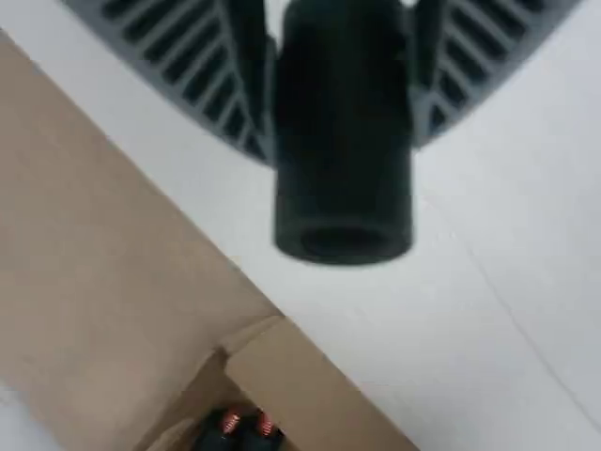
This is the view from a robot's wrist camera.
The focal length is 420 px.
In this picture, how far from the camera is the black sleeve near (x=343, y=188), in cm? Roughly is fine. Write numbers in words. Six centimetres.
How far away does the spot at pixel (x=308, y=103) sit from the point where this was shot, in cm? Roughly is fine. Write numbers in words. Six centimetres.
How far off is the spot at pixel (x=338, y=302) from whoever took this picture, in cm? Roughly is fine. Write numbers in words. Thirty centimetres.
